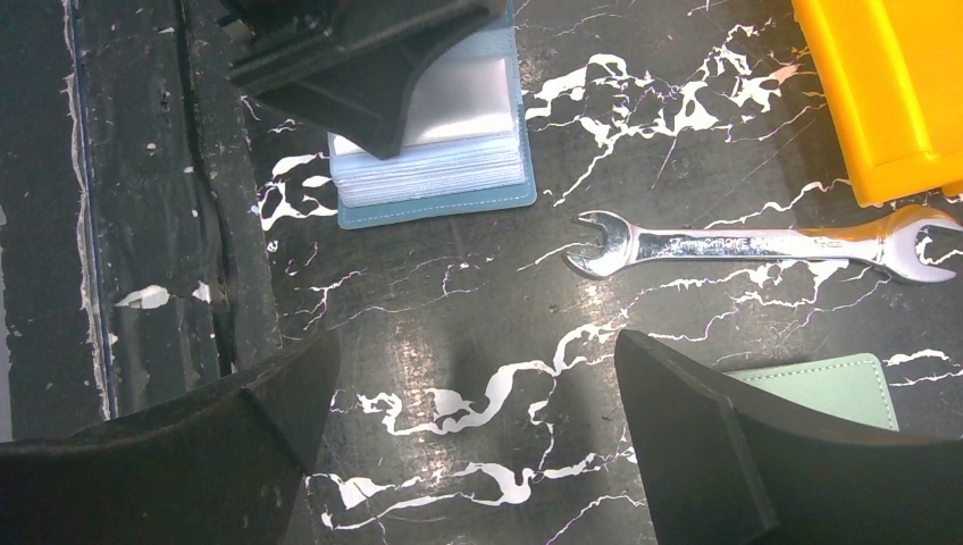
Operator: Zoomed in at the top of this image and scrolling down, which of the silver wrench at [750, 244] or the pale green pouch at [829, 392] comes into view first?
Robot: the silver wrench
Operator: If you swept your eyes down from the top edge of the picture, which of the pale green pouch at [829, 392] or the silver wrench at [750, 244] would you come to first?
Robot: the silver wrench
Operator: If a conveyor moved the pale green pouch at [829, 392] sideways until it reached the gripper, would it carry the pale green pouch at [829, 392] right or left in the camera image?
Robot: left
